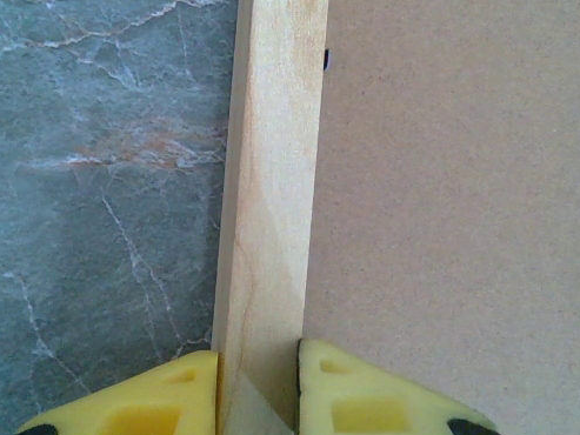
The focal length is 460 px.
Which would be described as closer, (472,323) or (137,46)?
(137,46)

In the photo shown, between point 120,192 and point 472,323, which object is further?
point 472,323

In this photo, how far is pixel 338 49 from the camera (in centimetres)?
10.6

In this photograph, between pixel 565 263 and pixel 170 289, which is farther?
pixel 565 263

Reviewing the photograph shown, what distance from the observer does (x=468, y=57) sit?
11.9 cm

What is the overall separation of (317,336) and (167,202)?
47 mm

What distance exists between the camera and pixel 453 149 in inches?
4.71

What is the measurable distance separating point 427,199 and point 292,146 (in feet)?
0.134

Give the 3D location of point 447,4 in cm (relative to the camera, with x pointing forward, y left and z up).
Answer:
(11.6, -3.9, 5.3)

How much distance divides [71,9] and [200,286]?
62 millimetres

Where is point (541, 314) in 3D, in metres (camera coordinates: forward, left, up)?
(0.135, -0.070, -0.027)

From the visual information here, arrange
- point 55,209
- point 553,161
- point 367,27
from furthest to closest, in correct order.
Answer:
point 553,161 → point 367,27 → point 55,209

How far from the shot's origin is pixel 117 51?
0.294ft

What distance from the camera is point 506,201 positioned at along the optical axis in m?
0.127

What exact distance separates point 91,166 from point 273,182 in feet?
0.121

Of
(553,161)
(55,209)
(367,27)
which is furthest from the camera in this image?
(553,161)

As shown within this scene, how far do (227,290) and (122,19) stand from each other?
5.9cm

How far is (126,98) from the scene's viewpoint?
0.298 feet

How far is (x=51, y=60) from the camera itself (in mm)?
85

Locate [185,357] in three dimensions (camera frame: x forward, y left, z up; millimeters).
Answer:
(83, 19, -25)

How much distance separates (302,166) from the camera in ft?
0.324

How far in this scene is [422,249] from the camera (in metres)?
0.118

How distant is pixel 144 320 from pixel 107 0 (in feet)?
0.215
